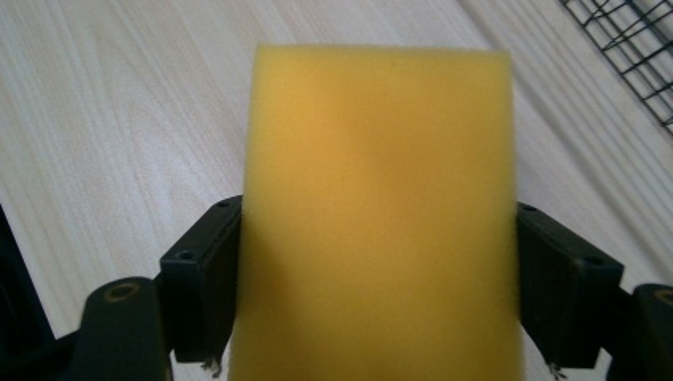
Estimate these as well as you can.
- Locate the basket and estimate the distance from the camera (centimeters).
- column 635, row 48, 15cm
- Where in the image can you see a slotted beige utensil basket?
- I'd need a view that shows the slotted beige utensil basket, and this one doesn't.
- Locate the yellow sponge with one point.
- column 378, row 215
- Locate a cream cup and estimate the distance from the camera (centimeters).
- I'd need a view that shows the cream cup, and this one doesn't.
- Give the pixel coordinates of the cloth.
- I don't see any cloth in this image.
